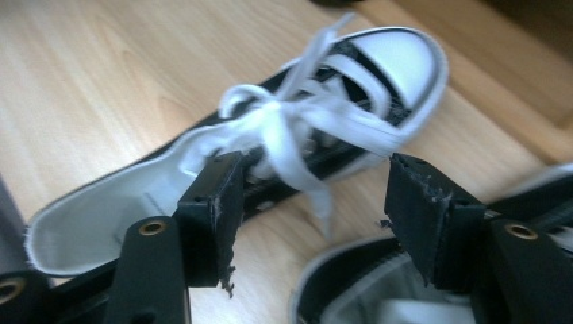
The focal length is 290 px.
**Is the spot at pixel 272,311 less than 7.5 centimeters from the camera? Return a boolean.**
False

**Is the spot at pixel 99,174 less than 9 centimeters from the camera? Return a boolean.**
False

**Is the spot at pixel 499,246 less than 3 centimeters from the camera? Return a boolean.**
False

